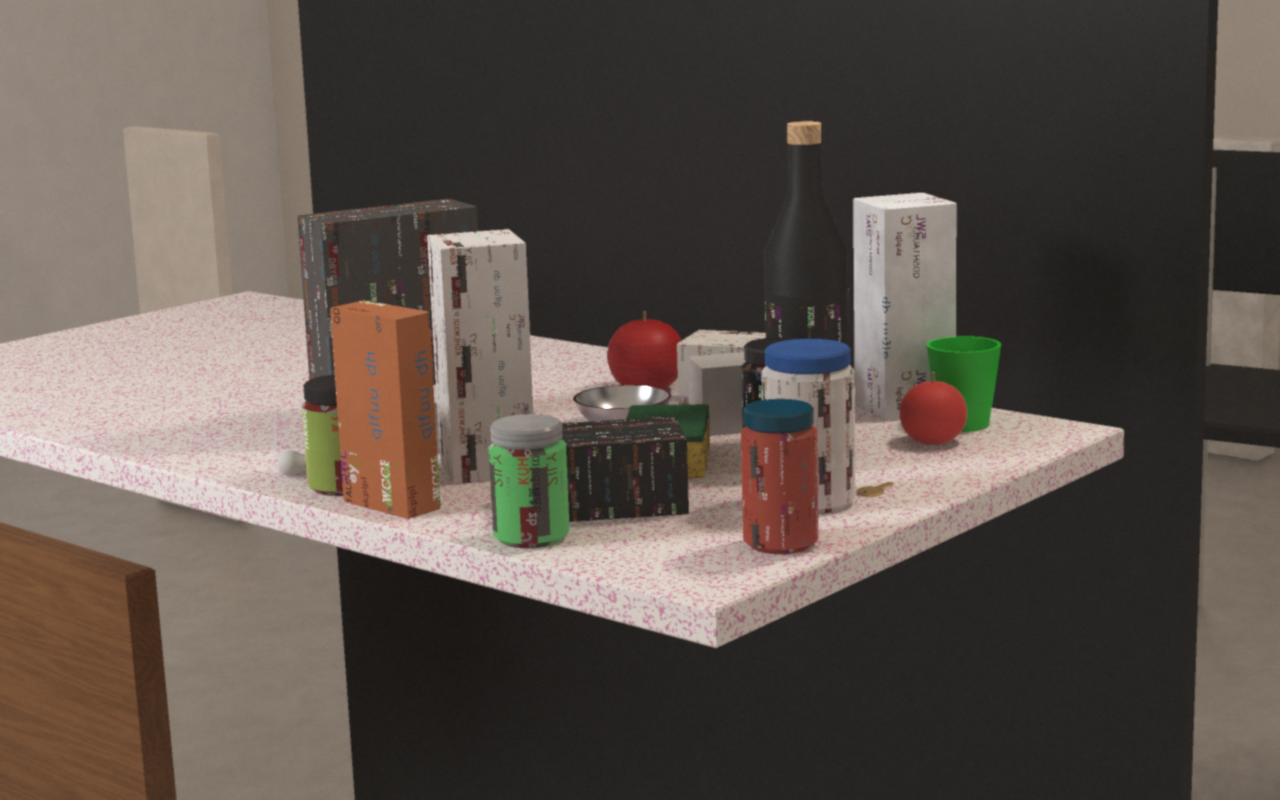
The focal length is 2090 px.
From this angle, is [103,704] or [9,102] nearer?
[103,704]

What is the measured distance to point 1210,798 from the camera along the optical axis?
310.7 cm

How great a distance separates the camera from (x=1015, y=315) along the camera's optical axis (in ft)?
7.149

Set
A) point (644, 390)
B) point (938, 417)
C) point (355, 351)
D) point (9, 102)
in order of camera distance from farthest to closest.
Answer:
1. point (9, 102)
2. point (644, 390)
3. point (938, 417)
4. point (355, 351)

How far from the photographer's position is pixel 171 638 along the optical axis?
12.858 ft

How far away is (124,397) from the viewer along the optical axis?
7.316ft

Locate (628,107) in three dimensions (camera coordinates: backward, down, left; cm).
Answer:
(-246.7, -34.5, 1.4)

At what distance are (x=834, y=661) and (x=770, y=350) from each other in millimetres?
788

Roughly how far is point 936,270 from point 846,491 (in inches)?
13.67

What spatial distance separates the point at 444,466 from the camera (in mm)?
1913

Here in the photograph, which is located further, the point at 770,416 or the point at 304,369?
the point at 304,369

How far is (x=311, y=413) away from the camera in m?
1.825

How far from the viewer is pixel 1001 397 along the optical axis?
221.1 centimetres

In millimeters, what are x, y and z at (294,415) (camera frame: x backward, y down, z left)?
(-2129, 16, 351)

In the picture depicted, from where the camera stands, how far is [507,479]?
1664 millimetres

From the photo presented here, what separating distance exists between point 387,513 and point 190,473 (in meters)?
0.247

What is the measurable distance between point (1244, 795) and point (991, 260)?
4.258 feet

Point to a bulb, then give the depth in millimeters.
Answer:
(291, 463), 1897 millimeters
